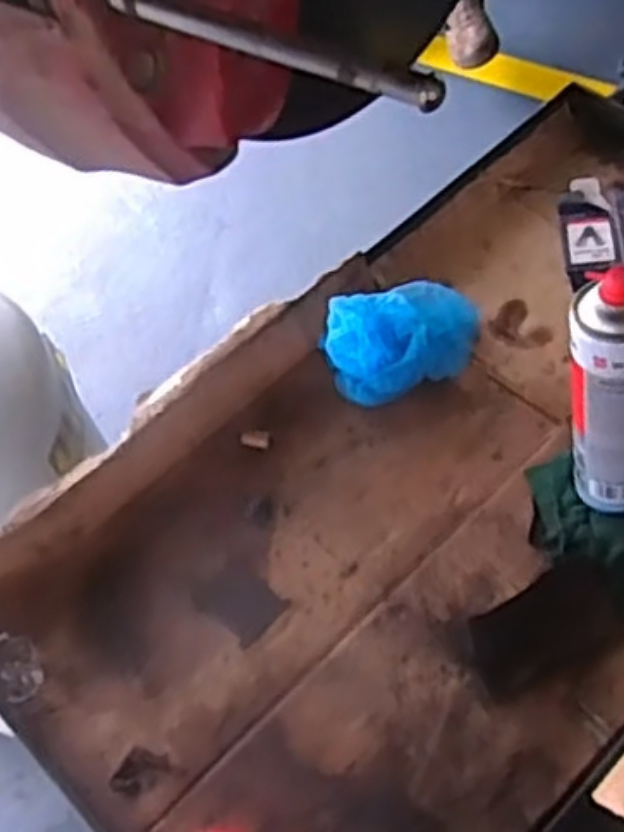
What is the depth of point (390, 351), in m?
0.904
